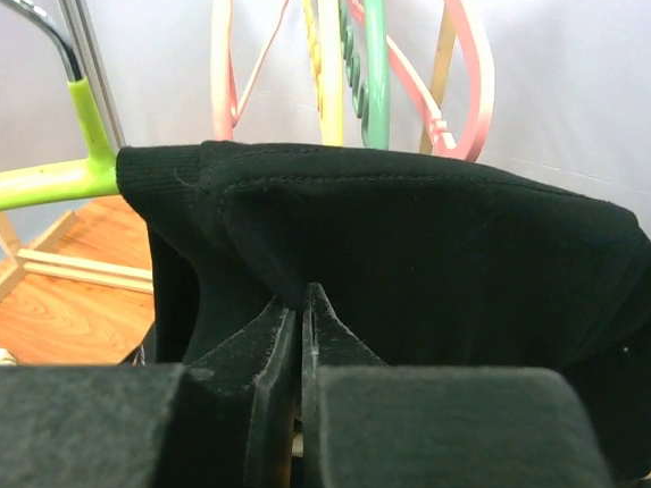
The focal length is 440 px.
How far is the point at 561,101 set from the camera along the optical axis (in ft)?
1.70

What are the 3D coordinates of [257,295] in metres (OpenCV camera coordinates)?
(-0.020, 0.015, 0.129)

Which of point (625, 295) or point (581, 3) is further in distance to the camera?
point (581, 3)

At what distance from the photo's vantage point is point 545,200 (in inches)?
5.54

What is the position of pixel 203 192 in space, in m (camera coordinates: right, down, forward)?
(-0.029, -0.012, 0.103)

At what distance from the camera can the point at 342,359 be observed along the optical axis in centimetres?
8.4

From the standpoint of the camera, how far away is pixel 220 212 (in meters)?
0.10

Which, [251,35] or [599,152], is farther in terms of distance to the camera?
[251,35]

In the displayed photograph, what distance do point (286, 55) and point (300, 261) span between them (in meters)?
0.59

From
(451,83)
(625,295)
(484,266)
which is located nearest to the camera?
(484,266)

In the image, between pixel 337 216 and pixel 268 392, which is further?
pixel 337 216

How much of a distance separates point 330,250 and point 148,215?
5.0cm

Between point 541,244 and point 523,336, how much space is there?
1.86 inches

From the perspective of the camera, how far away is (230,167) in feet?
0.34

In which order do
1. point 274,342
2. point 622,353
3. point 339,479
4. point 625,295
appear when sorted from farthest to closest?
point 622,353 → point 625,295 → point 274,342 → point 339,479

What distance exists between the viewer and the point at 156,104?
81.0 cm

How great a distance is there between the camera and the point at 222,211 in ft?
0.34

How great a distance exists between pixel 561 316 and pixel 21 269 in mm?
780

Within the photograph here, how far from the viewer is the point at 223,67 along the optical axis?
253 millimetres

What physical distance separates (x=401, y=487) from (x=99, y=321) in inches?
27.87

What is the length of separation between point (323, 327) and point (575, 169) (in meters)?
0.57

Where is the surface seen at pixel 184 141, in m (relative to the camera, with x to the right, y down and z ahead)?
(-0.269, -0.196, 0.835)

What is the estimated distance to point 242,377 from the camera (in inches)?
2.87
